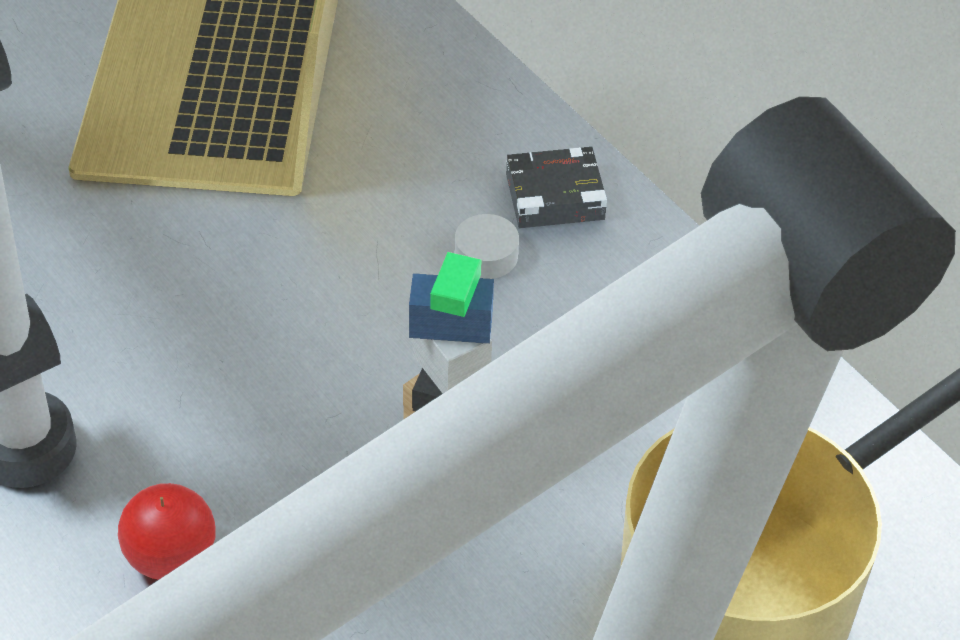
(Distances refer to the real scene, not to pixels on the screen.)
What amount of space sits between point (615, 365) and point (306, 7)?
1.18 m

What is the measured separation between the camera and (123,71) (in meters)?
2.10

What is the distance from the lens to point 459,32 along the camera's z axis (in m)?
2.17

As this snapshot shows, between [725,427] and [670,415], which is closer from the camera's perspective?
[725,427]

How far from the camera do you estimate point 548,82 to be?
329.8cm

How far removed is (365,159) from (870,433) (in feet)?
1.99

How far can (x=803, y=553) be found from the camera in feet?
5.75

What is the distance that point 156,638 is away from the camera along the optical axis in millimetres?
1052

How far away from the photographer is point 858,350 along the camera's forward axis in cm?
295.5

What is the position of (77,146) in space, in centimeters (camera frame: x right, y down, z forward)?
(-39.0, -16.8, 203.3)

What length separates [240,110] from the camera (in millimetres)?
2070

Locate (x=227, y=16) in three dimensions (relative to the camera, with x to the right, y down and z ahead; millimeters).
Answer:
(-260, -312, 2159)

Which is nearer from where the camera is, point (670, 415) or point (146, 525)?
point (146, 525)

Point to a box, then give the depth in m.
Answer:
(556,187), 1.989 m

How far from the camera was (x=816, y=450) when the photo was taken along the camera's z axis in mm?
1708

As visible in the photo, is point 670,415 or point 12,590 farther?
point 670,415

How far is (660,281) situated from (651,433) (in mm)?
764

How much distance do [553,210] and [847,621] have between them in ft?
1.72

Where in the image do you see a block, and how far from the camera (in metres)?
(447, 322), 1.703 metres
